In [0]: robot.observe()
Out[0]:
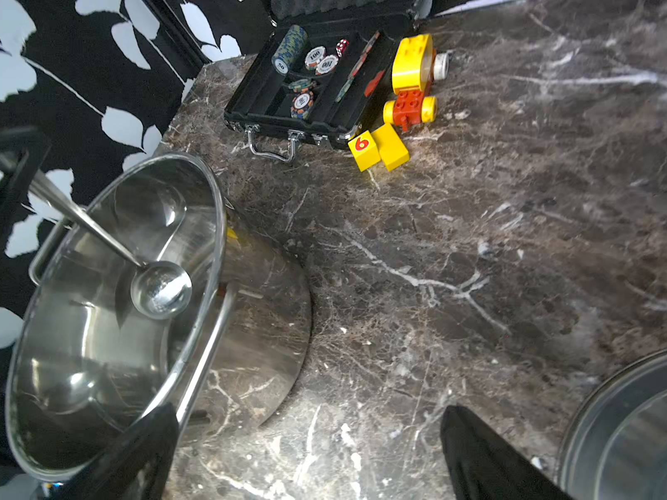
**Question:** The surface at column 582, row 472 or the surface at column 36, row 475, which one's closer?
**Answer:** surface at column 36, row 475

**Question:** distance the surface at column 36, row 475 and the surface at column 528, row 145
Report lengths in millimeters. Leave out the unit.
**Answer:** 493

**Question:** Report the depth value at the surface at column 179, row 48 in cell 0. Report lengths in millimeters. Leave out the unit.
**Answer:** 683

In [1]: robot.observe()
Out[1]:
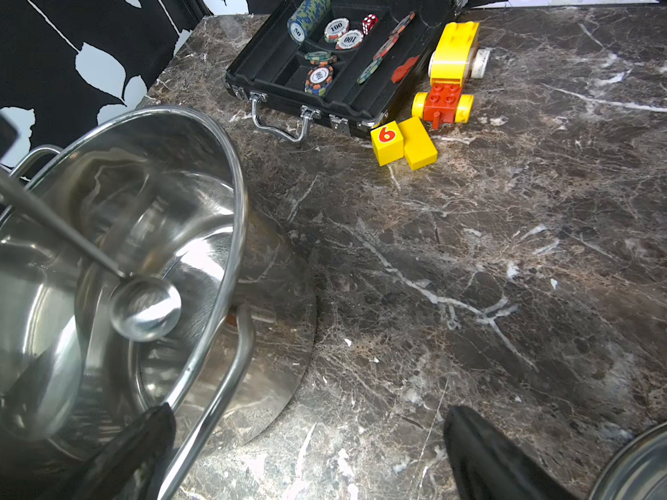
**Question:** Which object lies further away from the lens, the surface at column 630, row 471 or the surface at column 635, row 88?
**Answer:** surface at column 635, row 88

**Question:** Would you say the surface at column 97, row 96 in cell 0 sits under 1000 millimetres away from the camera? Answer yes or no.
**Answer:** Yes

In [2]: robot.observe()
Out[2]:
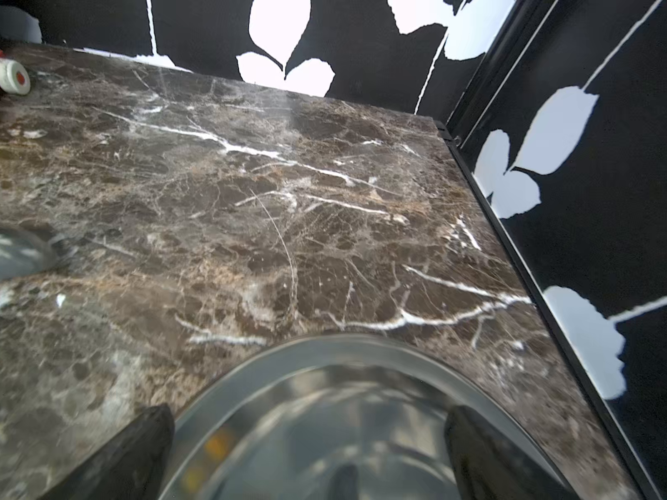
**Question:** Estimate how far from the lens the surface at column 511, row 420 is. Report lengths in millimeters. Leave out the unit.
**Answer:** 193

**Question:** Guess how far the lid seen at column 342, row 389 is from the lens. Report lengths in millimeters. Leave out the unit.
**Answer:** 173

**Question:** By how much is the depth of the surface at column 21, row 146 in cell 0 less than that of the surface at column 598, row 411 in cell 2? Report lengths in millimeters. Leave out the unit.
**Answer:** 40

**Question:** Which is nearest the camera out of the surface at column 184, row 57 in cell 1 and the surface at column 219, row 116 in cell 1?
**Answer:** surface at column 219, row 116 in cell 1

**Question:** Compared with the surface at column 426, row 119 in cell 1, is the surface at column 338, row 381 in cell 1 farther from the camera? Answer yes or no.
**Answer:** No

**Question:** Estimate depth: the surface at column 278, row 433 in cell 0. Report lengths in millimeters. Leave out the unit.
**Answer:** 290

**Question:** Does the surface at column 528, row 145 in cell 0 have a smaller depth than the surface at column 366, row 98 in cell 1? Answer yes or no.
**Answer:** Yes

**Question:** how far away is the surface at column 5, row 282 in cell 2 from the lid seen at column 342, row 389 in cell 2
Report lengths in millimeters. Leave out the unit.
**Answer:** 220

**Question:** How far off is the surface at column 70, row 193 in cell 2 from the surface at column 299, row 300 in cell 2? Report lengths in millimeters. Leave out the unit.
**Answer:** 200

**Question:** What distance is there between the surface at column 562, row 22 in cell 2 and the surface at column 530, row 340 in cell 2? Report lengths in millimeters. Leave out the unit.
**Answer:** 371

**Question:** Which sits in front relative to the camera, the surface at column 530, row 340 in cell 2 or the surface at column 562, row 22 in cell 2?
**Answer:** surface at column 530, row 340 in cell 2

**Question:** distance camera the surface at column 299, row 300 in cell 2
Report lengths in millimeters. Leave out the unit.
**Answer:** 205

